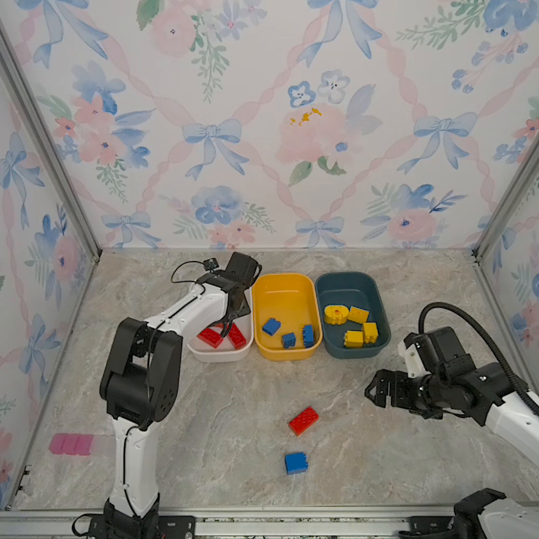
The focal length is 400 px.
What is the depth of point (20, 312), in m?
0.89
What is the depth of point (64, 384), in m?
0.97
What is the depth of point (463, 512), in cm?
67.7
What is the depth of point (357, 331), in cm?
101.4
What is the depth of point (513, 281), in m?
1.12
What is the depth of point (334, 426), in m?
0.89
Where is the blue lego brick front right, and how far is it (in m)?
(273, 325), 1.048 m
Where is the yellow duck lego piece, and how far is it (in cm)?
(334, 314), 104.5 cm
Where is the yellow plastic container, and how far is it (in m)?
(287, 317), 1.067 m
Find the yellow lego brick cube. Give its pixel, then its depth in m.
(352, 338), 1.010 m
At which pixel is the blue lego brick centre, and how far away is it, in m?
(297, 462), 0.843 m
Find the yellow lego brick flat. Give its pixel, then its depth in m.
(360, 315), 1.059 m
